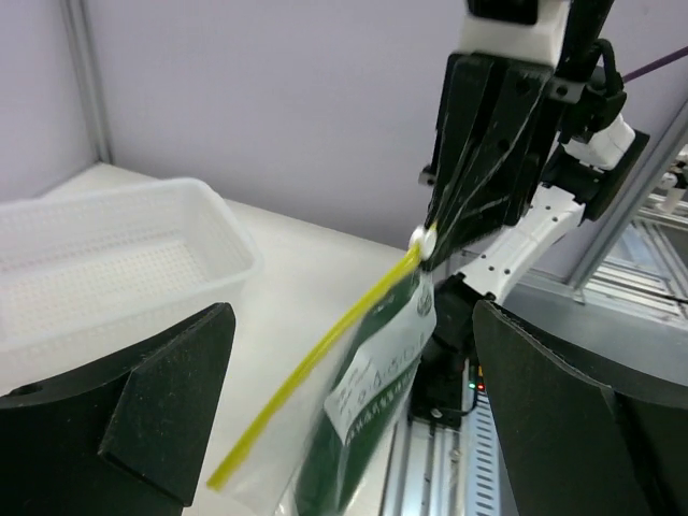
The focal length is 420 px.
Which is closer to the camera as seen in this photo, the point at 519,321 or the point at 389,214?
the point at 519,321

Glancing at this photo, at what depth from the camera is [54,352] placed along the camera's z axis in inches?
18.12

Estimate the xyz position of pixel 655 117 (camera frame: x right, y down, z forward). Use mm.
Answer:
(471, -217, 639)

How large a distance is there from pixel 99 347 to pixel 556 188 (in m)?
0.61

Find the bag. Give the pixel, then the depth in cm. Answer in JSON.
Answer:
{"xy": [366, 397], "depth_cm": 20.4}

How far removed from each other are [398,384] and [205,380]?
0.12m

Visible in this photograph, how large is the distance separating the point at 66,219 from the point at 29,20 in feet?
1.13

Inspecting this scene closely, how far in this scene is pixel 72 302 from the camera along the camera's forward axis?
57.9 cm

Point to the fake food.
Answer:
(340, 473)

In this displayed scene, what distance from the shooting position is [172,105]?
2.667 feet

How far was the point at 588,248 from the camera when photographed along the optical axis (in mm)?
777

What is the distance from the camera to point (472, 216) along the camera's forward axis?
0.835 ft

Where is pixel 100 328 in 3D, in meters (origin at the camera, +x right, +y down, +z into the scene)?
(-0.276, 0.077, 0.461)

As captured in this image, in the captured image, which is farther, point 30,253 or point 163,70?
point 163,70

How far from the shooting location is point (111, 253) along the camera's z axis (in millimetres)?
659

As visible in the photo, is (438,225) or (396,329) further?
(438,225)

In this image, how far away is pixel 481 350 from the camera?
14.2 cm

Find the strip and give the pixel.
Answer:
(302, 372)

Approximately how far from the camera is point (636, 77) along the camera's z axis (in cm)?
61.1

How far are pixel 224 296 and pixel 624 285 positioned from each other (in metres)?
0.80
